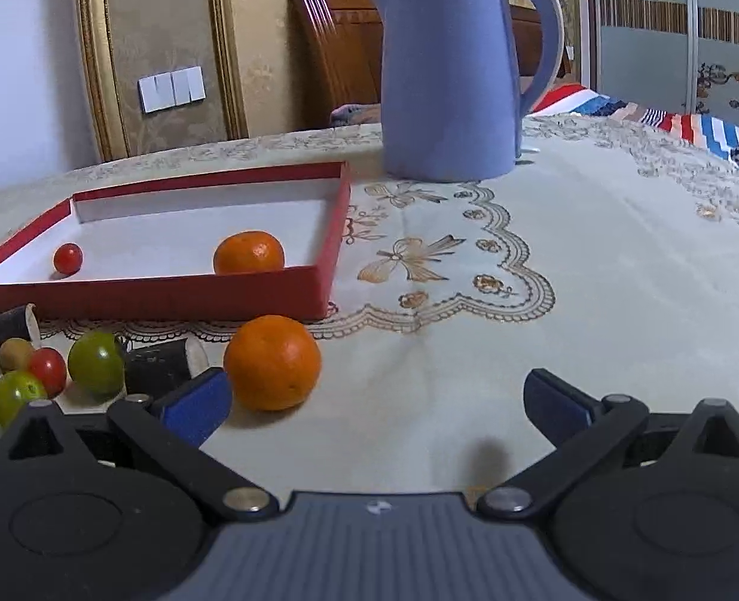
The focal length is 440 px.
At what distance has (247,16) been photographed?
1041 mm

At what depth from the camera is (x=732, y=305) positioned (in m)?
0.212

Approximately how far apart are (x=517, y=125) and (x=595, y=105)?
61.62 inches

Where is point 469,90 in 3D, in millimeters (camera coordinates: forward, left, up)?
(386, -96, 199)

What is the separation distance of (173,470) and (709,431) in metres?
0.101

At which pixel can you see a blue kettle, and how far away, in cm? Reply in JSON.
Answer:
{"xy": [444, 69], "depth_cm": 37.8}

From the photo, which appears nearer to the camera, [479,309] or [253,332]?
[253,332]

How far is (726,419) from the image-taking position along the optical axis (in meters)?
0.066

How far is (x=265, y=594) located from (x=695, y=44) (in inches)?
144.38

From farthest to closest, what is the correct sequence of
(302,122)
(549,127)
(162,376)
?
(302,122) → (549,127) → (162,376)

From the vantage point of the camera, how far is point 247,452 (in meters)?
0.171

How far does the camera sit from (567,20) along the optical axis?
2.230 metres

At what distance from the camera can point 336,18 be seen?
115.6cm

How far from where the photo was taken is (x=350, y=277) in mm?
285

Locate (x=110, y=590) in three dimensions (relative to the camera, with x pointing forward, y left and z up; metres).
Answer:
(0.037, 0.030, -0.035)

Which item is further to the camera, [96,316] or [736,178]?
[736,178]

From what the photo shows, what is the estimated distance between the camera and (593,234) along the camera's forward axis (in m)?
0.304

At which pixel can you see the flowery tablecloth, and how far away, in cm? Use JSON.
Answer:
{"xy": [629, 273], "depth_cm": 25.6}

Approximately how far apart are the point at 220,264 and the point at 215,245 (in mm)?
86
